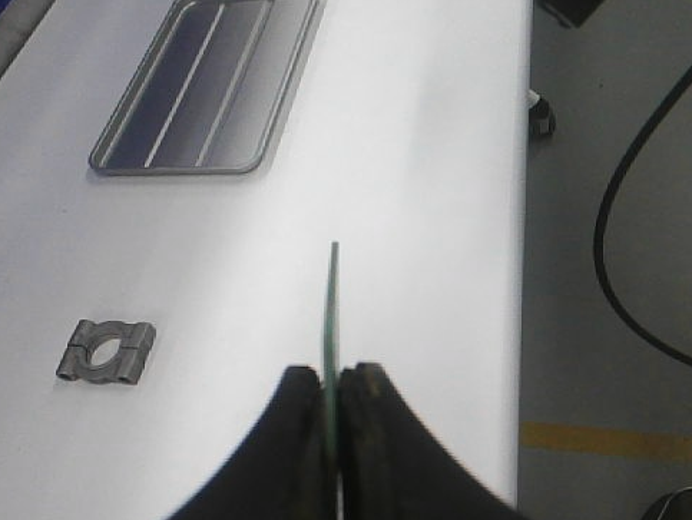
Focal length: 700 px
Which object lies further away from the lens, point [573, 224] or point [576, 403]? -> point [573, 224]
Camera distance of point [224, 80], in millimetres? Say it as you would aloud. -> five hundred eighty-one millimetres
Distance, point [271, 3] to point [354, 72], in millimetres? Say it as you would aloud. -> one hundred thirty-seven millimetres
Could you tell me how far apart point [198, 517] and point [224, 80] really are, in millimetres? Say it as you would aloud. -> five hundred forty-seven millimetres
Check if point [476, 447] is closer to camera than point [271, 3]. -> yep
